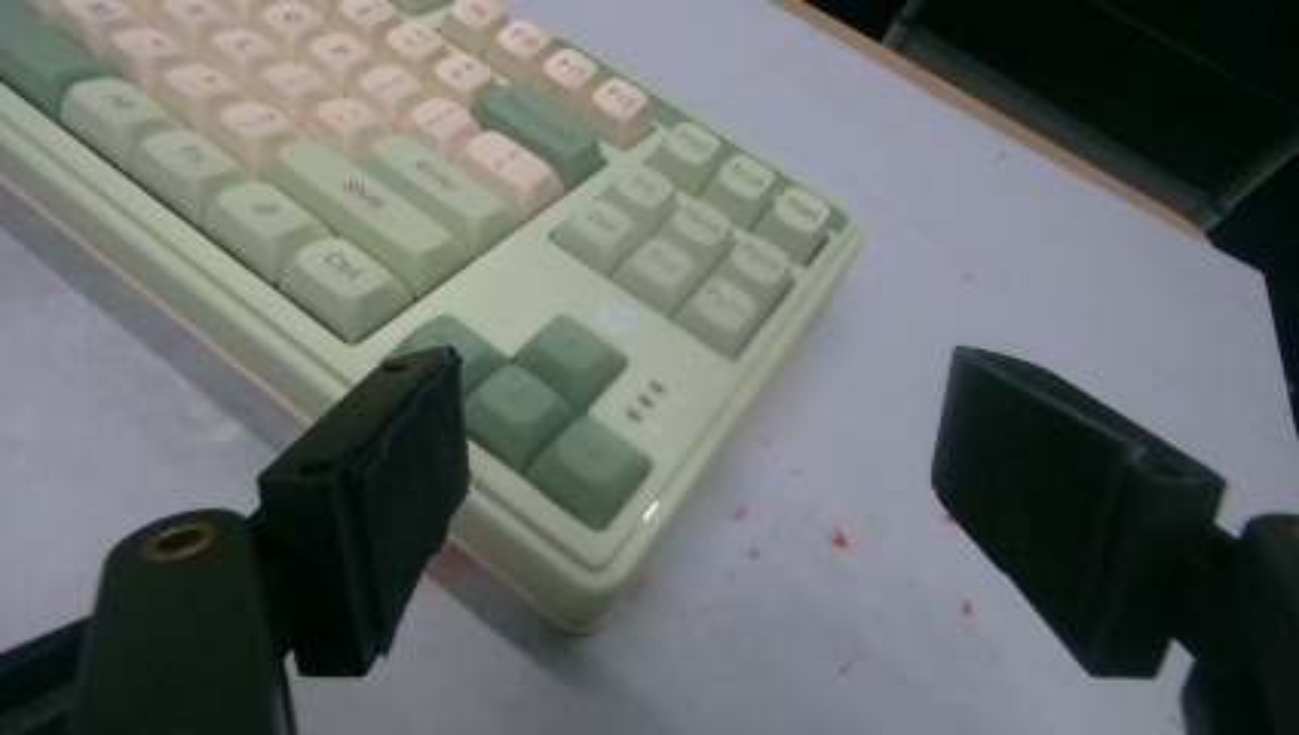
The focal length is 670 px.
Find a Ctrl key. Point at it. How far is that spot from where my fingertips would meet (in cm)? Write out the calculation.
Where the fingertips would meet: at (700, 406), depth: about 11.2 cm
Ctrl key: at (335, 283), depth: about 13.9 cm
Forward = object depth - fingertip depth = 13.9 - 11.2 = 2.7 cm
Right of the fingertips: about -7.4 cm
Down from the fingertips: about -2.4 cm
Total distance = sqrt(forward^2 + right^2 + down^2) = sqrt(2.7^2 + (-7.4)^2 + (-2.4)^2) = 8.2 cm
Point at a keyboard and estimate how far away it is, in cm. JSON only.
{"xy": [372, 176], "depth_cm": 16.7}
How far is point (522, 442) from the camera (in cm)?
13.2
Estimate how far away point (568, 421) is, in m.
0.14
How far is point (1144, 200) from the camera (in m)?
0.44
